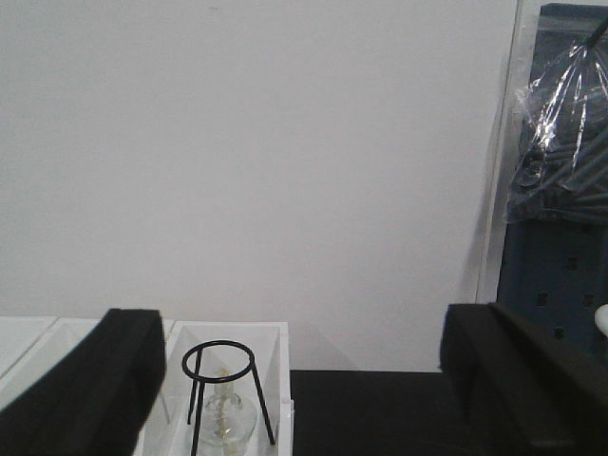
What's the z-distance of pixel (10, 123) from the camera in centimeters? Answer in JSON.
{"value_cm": 64.2}
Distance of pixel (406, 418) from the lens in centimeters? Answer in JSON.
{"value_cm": 64.1}
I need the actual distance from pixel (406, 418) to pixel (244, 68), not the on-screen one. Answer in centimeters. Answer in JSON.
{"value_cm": 52.5}
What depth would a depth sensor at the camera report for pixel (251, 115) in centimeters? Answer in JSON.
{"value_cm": 65.1}
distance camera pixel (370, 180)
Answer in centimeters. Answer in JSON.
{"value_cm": 67.9}
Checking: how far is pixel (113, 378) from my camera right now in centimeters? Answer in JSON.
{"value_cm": 8.6}
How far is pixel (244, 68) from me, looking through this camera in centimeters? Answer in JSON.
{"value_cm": 63.6}
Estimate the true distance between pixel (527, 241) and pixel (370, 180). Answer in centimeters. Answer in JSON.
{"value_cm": 24.1}
